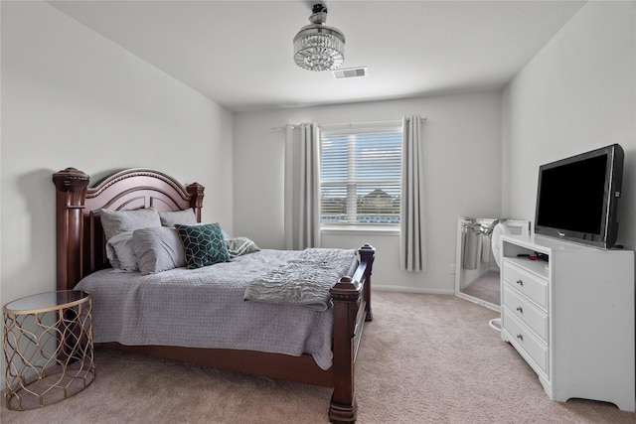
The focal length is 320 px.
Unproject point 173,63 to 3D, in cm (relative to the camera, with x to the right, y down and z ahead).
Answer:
(-139, -143, 310)

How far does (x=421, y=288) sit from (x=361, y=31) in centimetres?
305

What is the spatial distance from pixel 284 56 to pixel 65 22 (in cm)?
164

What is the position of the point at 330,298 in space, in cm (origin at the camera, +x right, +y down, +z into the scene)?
(7, 48, 178)

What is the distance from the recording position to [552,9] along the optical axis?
2275 mm

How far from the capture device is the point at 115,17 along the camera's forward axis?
2352mm

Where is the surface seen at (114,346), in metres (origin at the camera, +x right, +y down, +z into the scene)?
(-1.39, 0.92, 2.20)

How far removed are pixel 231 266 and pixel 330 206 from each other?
7.23 ft

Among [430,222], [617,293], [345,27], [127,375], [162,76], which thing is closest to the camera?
[617,293]

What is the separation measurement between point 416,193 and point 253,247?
212 cm

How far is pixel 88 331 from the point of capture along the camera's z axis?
6.90 feet

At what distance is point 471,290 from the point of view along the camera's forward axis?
3.79 meters

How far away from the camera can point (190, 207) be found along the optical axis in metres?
3.67

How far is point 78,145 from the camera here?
2.44 m

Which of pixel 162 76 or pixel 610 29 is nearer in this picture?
pixel 610 29

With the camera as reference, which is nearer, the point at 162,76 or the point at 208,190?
the point at 162,76

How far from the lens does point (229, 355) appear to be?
6.40 ft

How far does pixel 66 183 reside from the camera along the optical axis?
7.25 feet

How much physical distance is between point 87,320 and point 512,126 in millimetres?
4281

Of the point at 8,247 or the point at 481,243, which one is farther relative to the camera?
the point at 481,243

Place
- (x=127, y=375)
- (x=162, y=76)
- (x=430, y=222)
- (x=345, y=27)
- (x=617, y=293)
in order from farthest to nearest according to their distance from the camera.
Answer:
(x=430, y=222) > (x=162, y=76) > (x=345, y=27) > (x=127, y=375) > (x=617, y=293)

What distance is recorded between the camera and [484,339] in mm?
2693

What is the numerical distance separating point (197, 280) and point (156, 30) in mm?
1977
